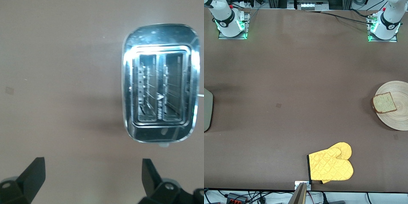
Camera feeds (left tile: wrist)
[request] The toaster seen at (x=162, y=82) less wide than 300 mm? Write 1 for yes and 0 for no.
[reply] 1
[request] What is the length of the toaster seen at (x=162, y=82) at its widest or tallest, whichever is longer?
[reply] Maybe 250 mm.
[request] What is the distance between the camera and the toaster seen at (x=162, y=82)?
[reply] That's 341 mm.
